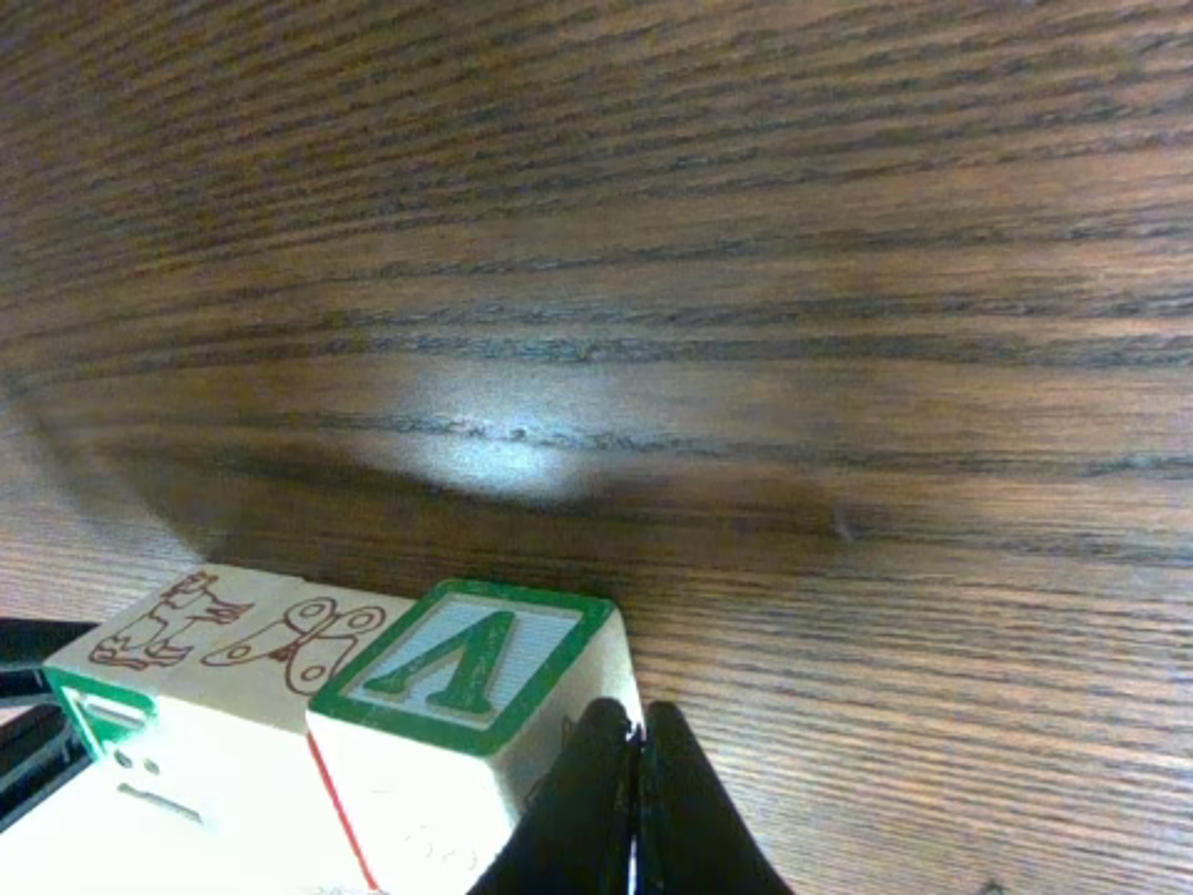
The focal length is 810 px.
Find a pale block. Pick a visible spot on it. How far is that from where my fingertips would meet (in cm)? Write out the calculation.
Where the fingertips would meet: pixel (627, 741), depth: about 9.5 cm
Pale block: pixel (446, 717), depth: about 8.9 cm
Ahead = object depth - fingertip depth = 8.9 - 9.5 = -0.6 cm
Right of the fingertips: about -2.0 cm
Down from the fingertips: about -0.5 cm
Total distance = sqrt(ahead^2 + right^2 + down^2) = sqrt((-0.6)^2 + (-2.0)^2 + (-0.5)^2) = 2.1 cm
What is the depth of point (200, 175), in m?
0.108
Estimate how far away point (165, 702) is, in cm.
10.9
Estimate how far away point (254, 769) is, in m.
0.105
